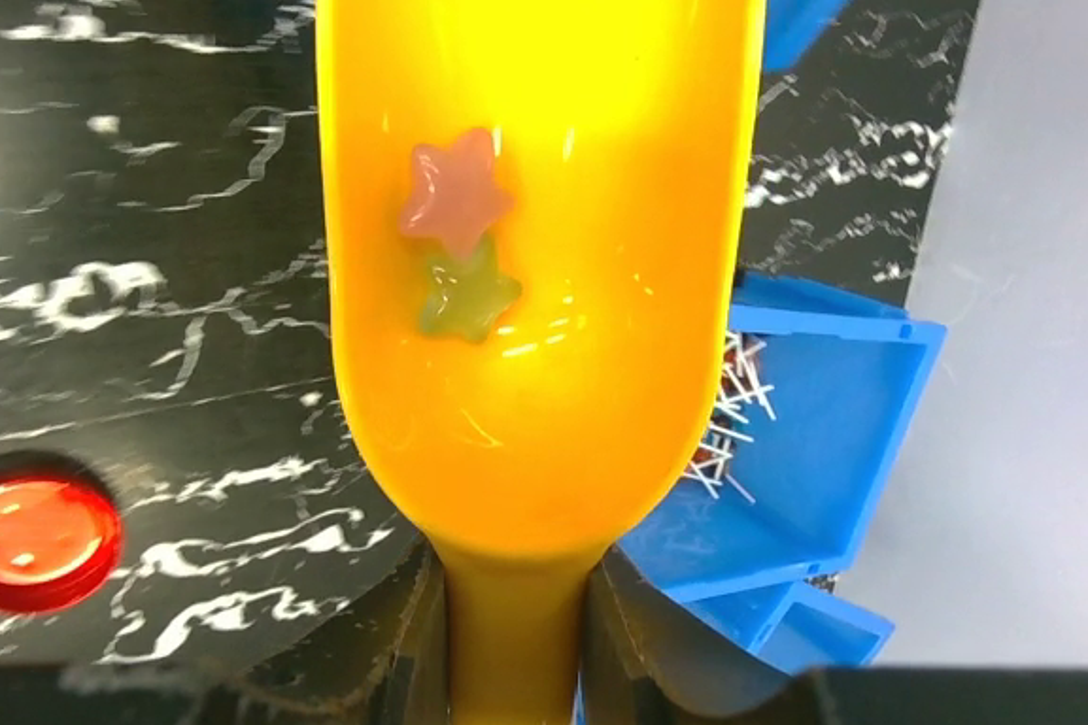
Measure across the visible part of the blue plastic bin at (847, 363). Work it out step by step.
Real span ≈ 17.5 cm
Opposite edges: (716, 595), (855, 295)
Span in the image = √((855 - 716)² + (595 - 295)²) = 331 px
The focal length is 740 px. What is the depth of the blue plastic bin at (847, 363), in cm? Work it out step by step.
Depth = focal length × real span / span in the image = 740 × 17.5 / 331 = 39.1 cm
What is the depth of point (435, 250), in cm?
11.4
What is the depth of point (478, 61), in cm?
10.7
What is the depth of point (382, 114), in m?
0.110
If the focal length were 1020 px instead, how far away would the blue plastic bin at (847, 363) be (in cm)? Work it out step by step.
Depth = focal length × real span / span in the image = 1020 × 17.5 / 331 = 53.9 cm
